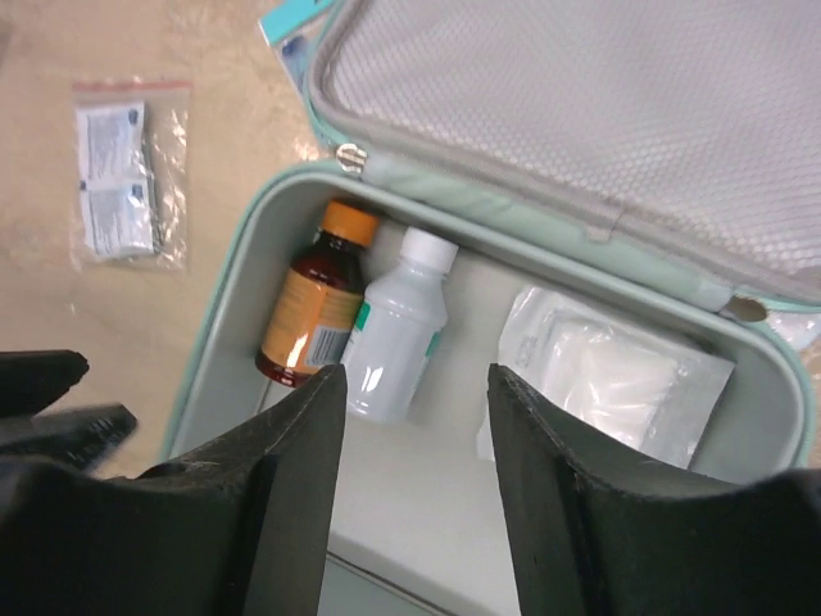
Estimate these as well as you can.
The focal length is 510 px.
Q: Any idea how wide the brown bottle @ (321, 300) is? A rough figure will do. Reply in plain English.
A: 0.04 meters wide.
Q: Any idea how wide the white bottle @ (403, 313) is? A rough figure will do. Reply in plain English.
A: 0.04 meters wide.
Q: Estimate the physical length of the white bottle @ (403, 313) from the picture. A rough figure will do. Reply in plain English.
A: It's 0.10 meters long.
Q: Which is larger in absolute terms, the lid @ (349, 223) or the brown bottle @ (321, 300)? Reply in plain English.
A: The brown bottle, in real size.
